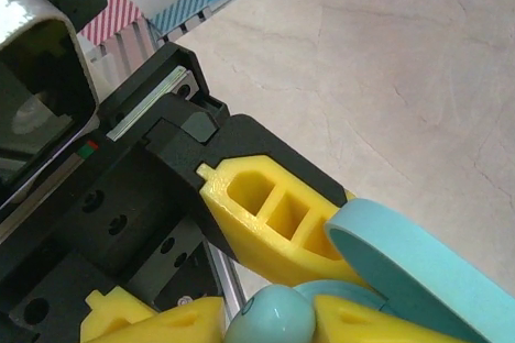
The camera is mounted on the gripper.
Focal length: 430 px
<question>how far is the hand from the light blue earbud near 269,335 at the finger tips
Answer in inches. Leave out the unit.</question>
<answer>0.6</answer>
